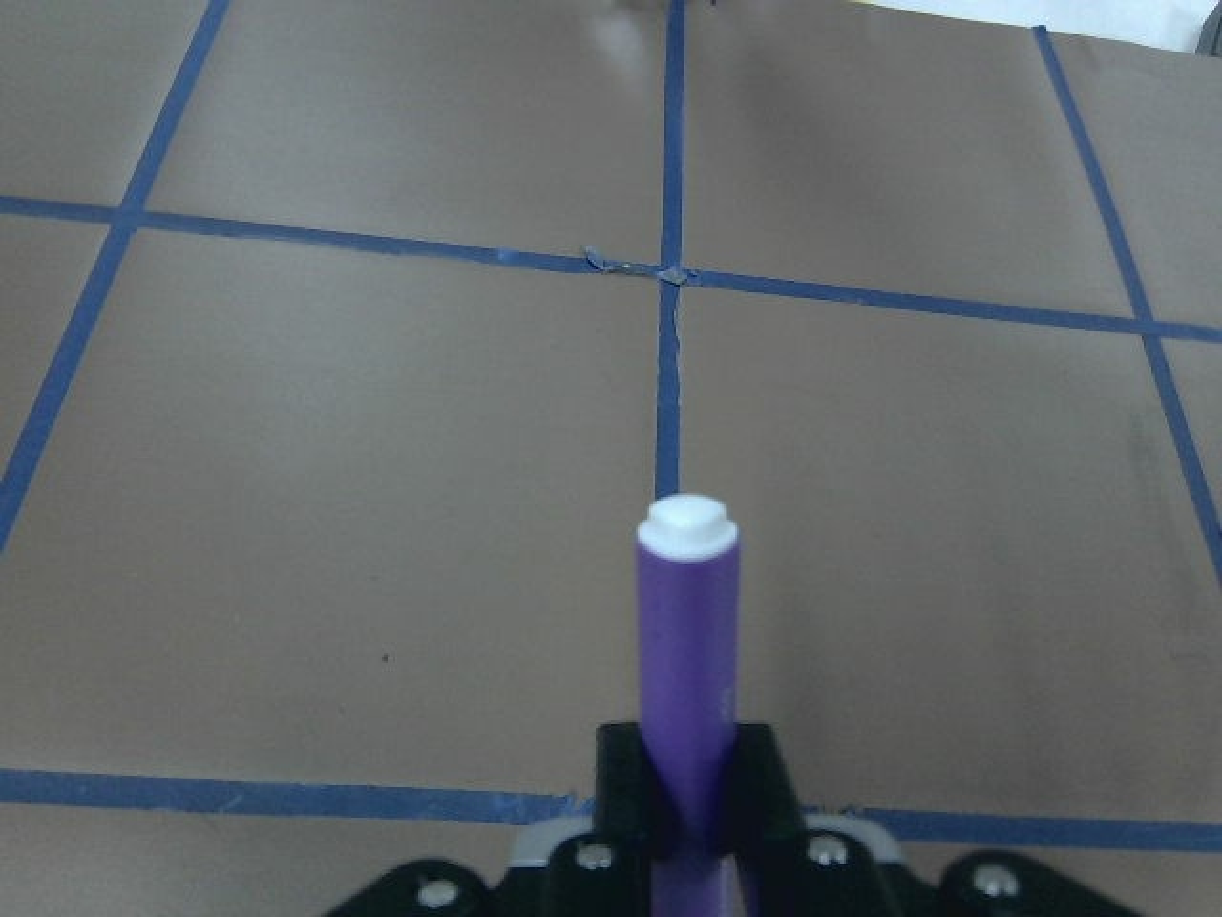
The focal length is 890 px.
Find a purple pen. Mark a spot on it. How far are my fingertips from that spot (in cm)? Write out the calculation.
Where the fingertips would meet: pixel (685, 779), depth ≈ 16.0 cm
Purple pen: pixel (690, 535), depth ≈ 13.0 cm
Forward = object depth - fingertip depth = 13.0 - 16.0 = -3.0 cm
Right of the fingertips ≈ -0.2 cm
Down from the fingertips ≈ -4.7 cm
Total distance = √(forward² + right² + down²) = √((-3.0)² + (-0.2)² + (-4.7)²) = 5.6 cm
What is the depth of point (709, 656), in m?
0.134
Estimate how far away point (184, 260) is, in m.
0.385
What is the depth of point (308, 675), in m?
0.307
